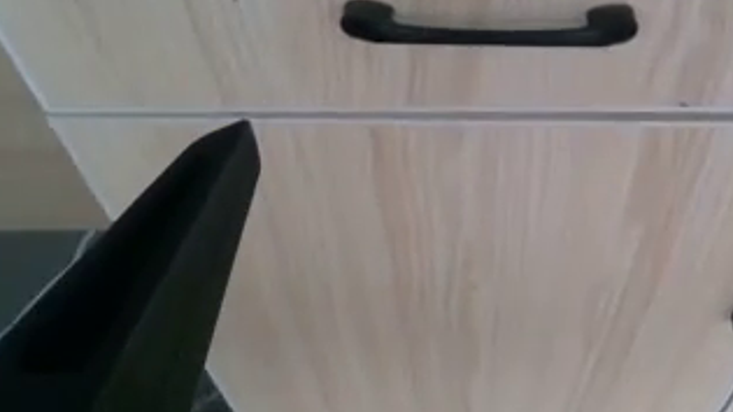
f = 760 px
nearer the camera? the drawer handle near x=489, y=38 or the surface at x=140, y=154
The drawer handle near x=489, y=38
Report the depth value at the surface at x=724, y=329. No need to be exact. Don't use digits.
Fifty-six centimetres
Estimate the true distance between the surface at x=401, y=115 and the surface at x=492, y=341. No need to be exact. Don't use digits.
Twenty-six centimetres
Estimate the true distance between the drawer handle near x=489, y=38 and the surface at x=655, y=334. No need to be exact. Don't use digits.
Thirty-four centimetres
Can you tell how far the surface at x=401, y=115 is from the camera? No need to be exact. Don't use digits.
Forty-three centimetres
What's the as-the-crow-flies distance from the surface at x=61, y=382 to the surface at x=724, y=329? No need to be exact. Don't use digits.
Fifty-eight centimetres
